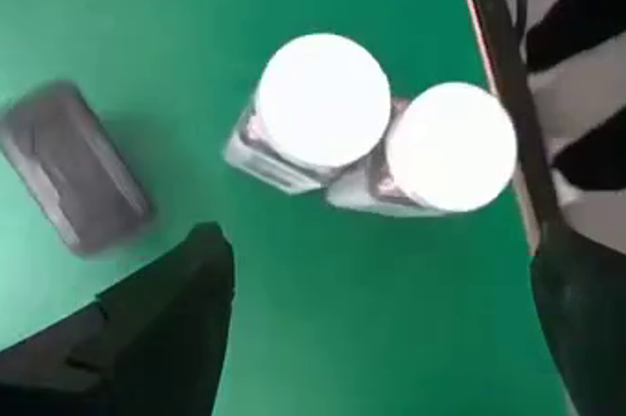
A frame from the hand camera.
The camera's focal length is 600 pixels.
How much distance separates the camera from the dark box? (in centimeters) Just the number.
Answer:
19.8
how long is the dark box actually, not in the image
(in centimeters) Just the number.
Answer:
5.9
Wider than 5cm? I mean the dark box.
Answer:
nope
